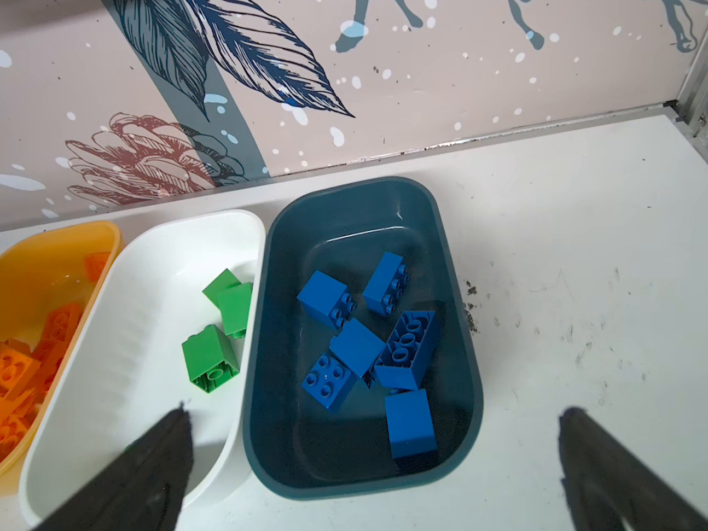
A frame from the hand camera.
If the green lego @ x=211, y=363 were slid straight toward the blue lego @ x=408, y=415, would it move left or right across the image?
[a] left
[b] right
[b] right
Dragging the green lego @ x=211, y=363 to the left in the image: away from the centre or toward the centre?
[a] toward the centre
[b] away from the centre
[b] away from the centre
